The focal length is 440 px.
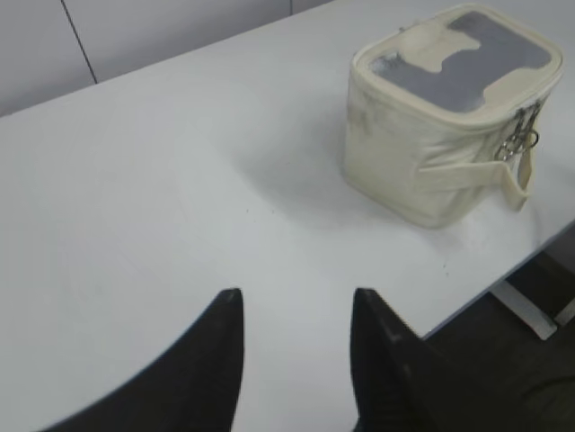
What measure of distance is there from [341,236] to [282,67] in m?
0.326

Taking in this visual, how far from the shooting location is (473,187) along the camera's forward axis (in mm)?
416

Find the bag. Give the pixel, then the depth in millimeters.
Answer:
[432,135], 367 millimeters

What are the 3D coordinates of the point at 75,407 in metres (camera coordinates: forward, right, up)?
(0.348, -0.166, -0.161)

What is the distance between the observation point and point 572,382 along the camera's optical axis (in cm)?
107.0

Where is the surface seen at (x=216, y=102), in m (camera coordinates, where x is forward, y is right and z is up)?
(0.615, -0.099, 0.138)

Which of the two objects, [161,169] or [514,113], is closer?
[514,113]

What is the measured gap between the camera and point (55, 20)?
2.005ft

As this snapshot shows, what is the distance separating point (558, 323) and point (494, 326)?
152 mm

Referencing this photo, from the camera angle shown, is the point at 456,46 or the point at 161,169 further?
the point at 161,169

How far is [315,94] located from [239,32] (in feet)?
0.890

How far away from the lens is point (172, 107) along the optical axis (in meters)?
0.610

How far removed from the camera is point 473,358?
111.9 cm

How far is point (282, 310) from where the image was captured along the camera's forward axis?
0.397 metres

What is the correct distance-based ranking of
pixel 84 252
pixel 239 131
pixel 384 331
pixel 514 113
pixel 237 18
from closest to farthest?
1. pixel 384 331
2. pixel 514 113
3. pixel 84 252
4. pixel 239 131
5. pixel 237 18

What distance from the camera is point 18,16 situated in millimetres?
580

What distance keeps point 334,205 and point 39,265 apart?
0.304 m

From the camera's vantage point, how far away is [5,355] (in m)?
0.380
